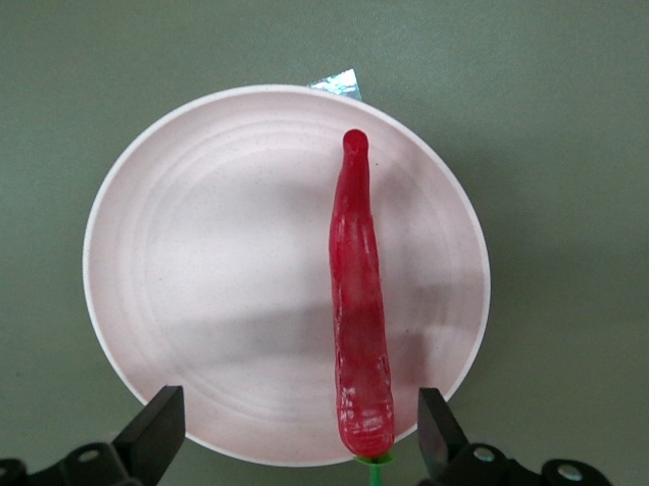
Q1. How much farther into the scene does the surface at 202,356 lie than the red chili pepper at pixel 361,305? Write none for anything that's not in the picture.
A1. 4.7cm

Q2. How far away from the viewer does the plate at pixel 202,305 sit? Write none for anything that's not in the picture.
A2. 21.9cm

